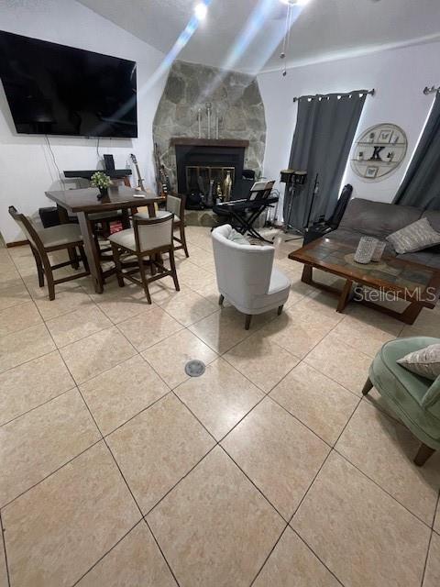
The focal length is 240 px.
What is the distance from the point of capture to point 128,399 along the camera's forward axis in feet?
4.88

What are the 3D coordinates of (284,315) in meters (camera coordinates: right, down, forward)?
(0.61, 0.20, 2.28)

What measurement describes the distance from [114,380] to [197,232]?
3.06 meters

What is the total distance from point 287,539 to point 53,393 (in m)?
1.46

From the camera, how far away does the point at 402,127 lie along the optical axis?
9.94ft

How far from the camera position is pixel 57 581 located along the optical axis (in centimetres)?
87

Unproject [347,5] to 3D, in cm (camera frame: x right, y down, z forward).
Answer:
(116, -262, 220)

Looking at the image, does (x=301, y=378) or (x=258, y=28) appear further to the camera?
(x=258, y=28)

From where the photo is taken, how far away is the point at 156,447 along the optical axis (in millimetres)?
1267

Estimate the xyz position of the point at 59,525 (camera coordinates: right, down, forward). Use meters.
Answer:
(-0.66, 0.95, 0.99)

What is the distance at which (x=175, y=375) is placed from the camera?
1648 millimetres

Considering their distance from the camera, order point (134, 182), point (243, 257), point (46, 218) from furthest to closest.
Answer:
point (134, 182) → point (46, 218) → point (243, 257)

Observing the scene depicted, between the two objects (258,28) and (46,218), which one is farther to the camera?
(46,218)

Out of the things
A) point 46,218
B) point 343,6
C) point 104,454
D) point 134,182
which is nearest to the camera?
point 104,454

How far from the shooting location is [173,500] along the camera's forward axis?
3.54 feet

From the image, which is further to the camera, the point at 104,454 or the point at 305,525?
the point at 104,454

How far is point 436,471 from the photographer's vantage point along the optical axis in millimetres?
1209

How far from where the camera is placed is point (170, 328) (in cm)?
205

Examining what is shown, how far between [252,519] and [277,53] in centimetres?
493

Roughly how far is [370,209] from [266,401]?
3056mm

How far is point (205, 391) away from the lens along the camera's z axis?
1.56m

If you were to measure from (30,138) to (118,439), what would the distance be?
367 centimetres

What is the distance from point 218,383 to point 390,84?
4.07 m
